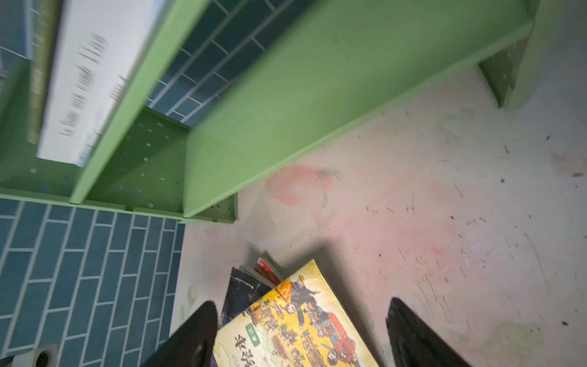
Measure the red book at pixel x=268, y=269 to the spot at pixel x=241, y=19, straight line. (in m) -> 0.396
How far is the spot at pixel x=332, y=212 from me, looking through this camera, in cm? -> 34.2
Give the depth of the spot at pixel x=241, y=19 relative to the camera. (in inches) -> 12.9
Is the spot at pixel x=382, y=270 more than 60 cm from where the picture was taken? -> No
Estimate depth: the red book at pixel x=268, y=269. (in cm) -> 38.1
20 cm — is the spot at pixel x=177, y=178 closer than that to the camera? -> No
